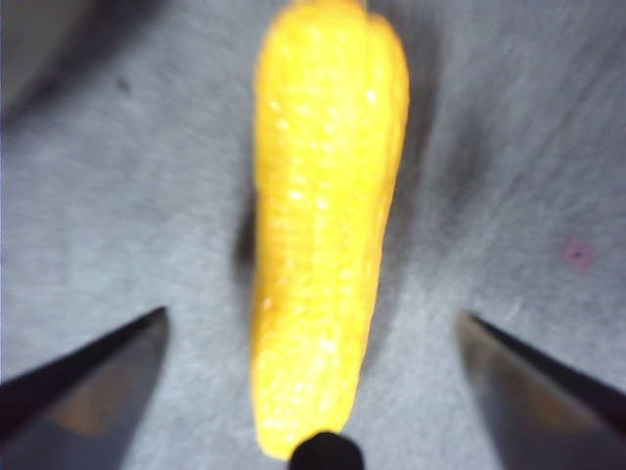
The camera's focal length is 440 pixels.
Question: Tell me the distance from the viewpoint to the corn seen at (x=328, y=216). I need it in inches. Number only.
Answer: 4.5

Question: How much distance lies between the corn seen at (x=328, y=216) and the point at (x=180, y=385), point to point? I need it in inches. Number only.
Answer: 3.8

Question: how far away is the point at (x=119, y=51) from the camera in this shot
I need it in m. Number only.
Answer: 0.148

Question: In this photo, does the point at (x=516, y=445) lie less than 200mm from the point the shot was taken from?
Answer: yes

